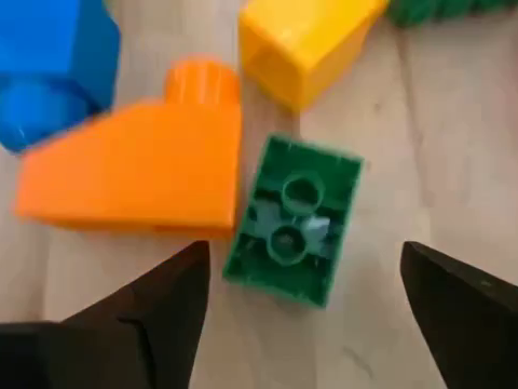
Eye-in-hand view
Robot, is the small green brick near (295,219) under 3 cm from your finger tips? yes
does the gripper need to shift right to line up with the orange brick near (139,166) no
